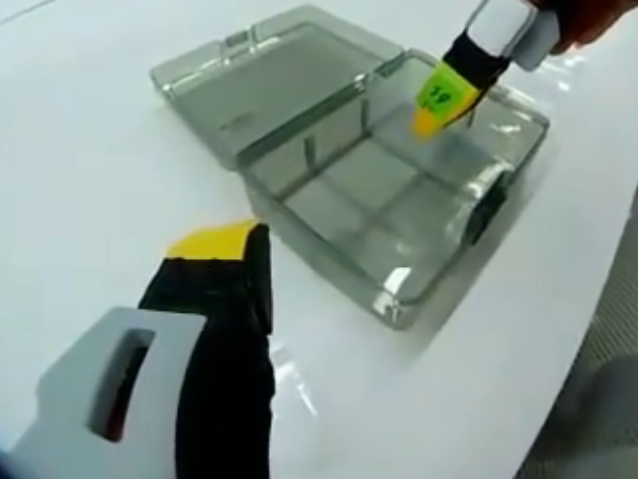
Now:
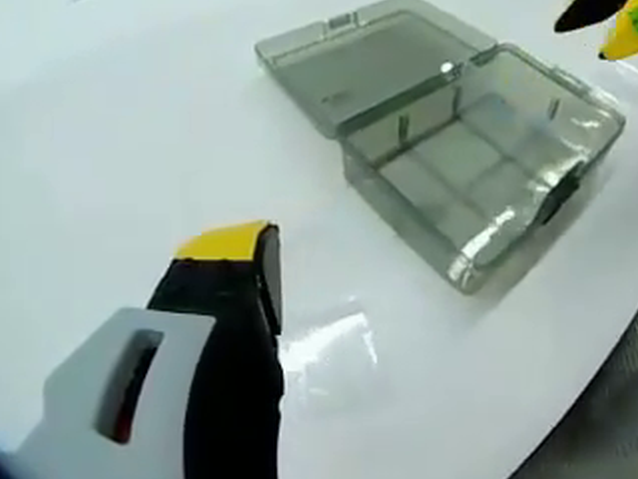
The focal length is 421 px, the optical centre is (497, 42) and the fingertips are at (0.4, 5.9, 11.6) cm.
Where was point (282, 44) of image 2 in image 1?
[178, 68]
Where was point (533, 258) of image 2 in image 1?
[467, 281]
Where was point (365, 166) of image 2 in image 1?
[270, 199]
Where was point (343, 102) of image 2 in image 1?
[244, 128]
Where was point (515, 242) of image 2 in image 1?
[445, 266]
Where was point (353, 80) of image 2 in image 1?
[256, 102]
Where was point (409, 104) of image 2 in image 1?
[314, 124]
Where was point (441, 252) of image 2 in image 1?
[363, 287]
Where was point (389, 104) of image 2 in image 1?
[293, 125]
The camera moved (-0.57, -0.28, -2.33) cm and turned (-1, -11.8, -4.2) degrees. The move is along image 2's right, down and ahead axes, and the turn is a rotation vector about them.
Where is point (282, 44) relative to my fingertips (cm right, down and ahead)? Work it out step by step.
In image 1: (178, 68)
Lens distortion: too large to triangulate
Depth: about 29.8 cm
Right of the camera: about -16.8 cm
Down from the camera: about 0.2 cm
From the fingertips = (right, down, depth) - fingertips = (-16.8, 0.2, 29.8) - (0.4, 5.9, 11.6) = (-17.2, -5.7, 18.2) cm
If I closed now, would that point be between the fingertips? no
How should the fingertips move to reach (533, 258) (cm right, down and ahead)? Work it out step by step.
In image 1: (467, 281)
Lens distortion: too large to triangulate
Depth: about 23.3 cm
Right of the camera: about 2.2 cm
Down from the camera: about 13.2 cm
From the fingertips = (right, down, depth) - fingertips = (2.2, 13.2, 23.3) - (0.4, 5.9, 11.6) = (1.8, 7.3, 11.7) cm
If I closed now, would that point be between the fingertips? no
